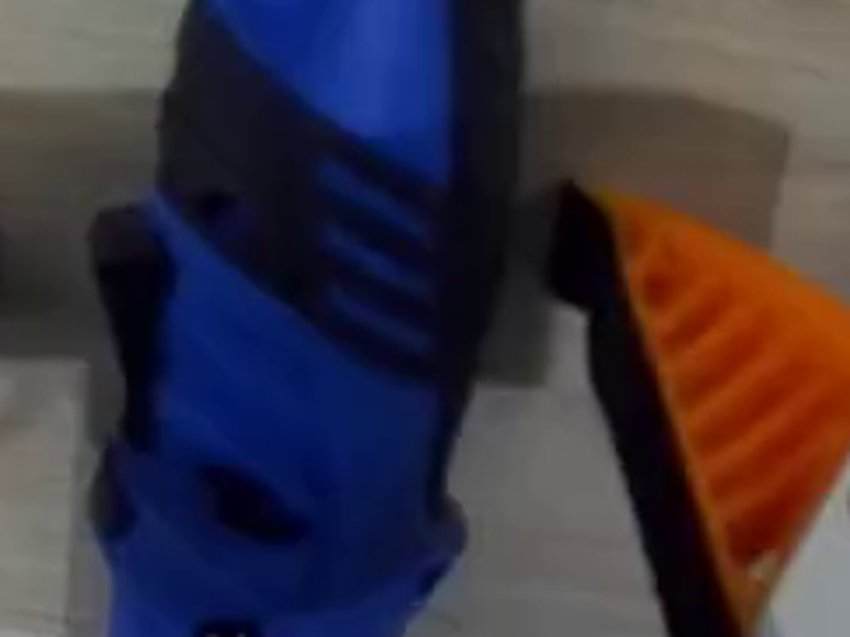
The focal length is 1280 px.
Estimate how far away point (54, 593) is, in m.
0.243
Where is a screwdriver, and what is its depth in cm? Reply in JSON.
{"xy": [309, 271], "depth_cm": 17.5}
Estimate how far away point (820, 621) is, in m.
0.107
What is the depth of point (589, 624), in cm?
24.3
